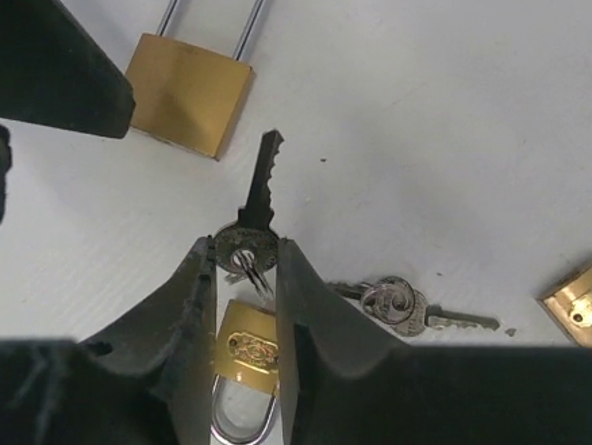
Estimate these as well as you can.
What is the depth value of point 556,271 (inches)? Around 8.7 inches.
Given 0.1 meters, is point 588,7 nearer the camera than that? No.
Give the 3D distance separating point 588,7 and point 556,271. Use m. Around 0.114 meters, point to point.
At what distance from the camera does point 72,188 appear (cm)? It's roughly 24.6 centimeters from the lens.
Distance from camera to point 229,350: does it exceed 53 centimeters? No.
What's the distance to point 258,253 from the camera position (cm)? It's about 14.7 centimeters away.
